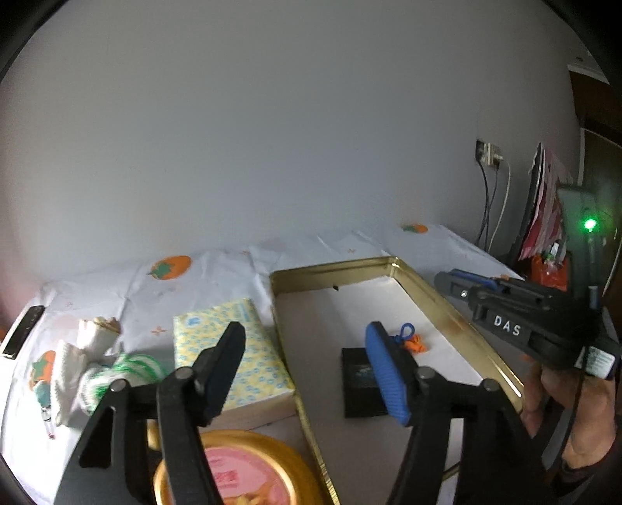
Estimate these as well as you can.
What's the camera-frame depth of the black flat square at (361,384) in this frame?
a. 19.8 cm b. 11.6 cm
a
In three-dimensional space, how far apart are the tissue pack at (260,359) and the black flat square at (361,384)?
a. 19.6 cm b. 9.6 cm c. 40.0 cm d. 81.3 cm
b
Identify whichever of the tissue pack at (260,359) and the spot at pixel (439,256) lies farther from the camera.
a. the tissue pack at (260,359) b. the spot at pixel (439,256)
b
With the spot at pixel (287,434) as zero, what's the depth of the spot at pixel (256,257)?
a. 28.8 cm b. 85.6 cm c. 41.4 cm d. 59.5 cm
a
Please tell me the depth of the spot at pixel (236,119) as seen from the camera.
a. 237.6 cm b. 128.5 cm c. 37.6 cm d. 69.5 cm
c
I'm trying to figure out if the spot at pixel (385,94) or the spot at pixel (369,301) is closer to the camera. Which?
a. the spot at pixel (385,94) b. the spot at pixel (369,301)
b
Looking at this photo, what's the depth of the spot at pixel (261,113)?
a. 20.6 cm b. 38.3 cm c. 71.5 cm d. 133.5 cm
b
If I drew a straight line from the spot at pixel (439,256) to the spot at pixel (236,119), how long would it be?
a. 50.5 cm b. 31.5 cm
a
